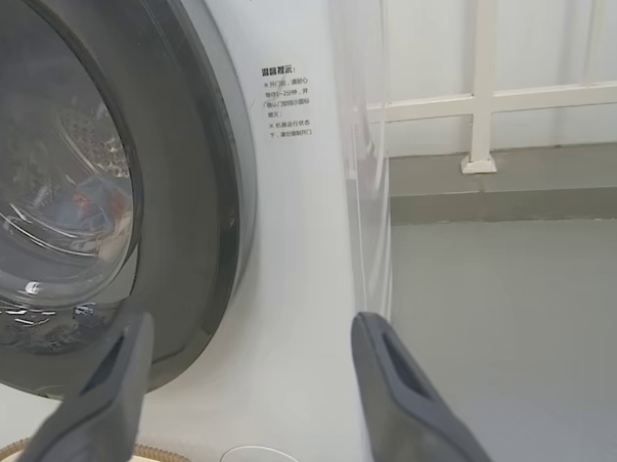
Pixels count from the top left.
Operator: Which of the point at column 372, row 171 and the point at column 419, row 65 is at the front, depth-wise? Answer in a sentence.
Robot: The point at column 372, row 171 is nearer the lens.
Operator: Say the depth of the white railing seen at column 605, row 94. Roughly is fine. Tell me briefly.
Robot: Somewhere near 110 cm.
Operator: what is distance of the point at column 166, row 7 to the camera
Roughly is fine. Tell me briefly.
Robot: Close to 26 cm.
Operator: What's the camera depth reading for the point at column 602, row 67? Roughly is fine. Answer in a sentence.
Robot: The camera is 109 cm from the point at column 602, row 67.
Operator: Compared with the point at column 486, row 386, is the point at column 283, row 315 farther from the camera?
Robot: no
Operator: I'd like the distance from the camera to the point at column 355, row 301. Roughly is fine. Tell me briefly.
Robot: Close to 38 cm.
